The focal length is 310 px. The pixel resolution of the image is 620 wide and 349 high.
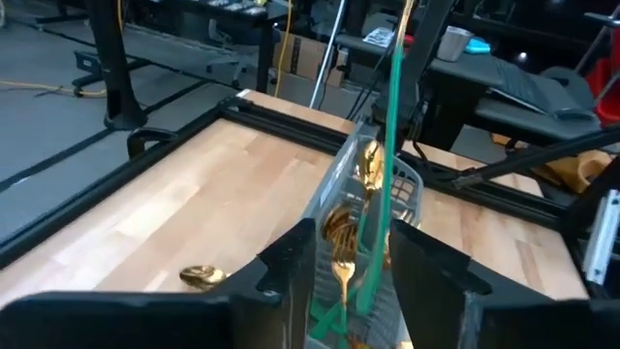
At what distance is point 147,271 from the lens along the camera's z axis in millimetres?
372

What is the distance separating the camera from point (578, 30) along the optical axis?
2.63m

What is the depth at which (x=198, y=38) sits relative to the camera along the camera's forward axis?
3398 mm

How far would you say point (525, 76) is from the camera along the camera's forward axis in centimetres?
115.3

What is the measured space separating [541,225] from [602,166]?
2.955ft

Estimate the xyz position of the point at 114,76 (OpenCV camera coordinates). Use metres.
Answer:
(-1.222, -0.628, 1.917)

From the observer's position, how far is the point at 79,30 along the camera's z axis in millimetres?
3229

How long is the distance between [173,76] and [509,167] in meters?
2.92

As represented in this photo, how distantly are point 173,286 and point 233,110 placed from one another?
0.43 m

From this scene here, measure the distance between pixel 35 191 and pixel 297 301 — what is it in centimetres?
195.9

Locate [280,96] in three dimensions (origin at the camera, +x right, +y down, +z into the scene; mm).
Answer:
(-294, -742, 2859)

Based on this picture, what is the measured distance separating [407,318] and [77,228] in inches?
18.09

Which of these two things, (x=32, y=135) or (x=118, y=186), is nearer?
(x=118, y=186)

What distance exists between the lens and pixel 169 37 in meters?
3.53

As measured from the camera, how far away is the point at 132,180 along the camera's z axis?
48.8cm

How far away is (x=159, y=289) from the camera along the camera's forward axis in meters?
0.36

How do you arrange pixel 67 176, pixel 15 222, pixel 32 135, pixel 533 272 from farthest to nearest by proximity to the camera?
1. pixel 32 135
2. pixel 67 176
3. pixel 15 222
4. pixel 533 272

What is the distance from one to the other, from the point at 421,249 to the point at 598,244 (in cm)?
61.3

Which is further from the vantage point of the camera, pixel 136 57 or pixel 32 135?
pixel 136 57

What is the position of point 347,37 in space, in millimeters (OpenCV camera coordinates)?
(98, -396, 882)

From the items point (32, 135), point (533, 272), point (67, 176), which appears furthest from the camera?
point (32, 135)

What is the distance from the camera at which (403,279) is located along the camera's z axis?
8.7cm

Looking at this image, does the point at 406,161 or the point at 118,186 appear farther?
the point at 406,161
